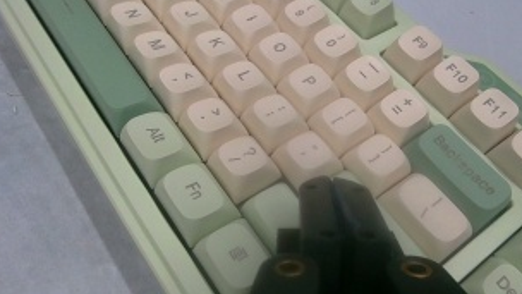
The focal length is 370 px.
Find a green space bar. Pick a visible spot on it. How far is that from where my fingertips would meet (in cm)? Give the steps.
Where the fingertips would meet: at (329, 221), depth ~ 11.2 cm
Green space bar: at (122, 97), depth ~ 12.1 cm
Ahead = object depth - fingertip depth = 12.1 - 11.2 = 0.9 cm
Right of the fingertips ~ -6.7 cm
Down from the fingertips ~ -4.0 cm
Straight-line distance = sqrt(ahead**2 + right**2 + down**2) = sqrt(0.9**2 + (-6.7)**2 + (-4.0)**2) = 7.9 cm
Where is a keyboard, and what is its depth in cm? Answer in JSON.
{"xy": [230, 95], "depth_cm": 12.9}
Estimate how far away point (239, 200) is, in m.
0.112
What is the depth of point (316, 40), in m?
0.140
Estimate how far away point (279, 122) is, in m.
0.123
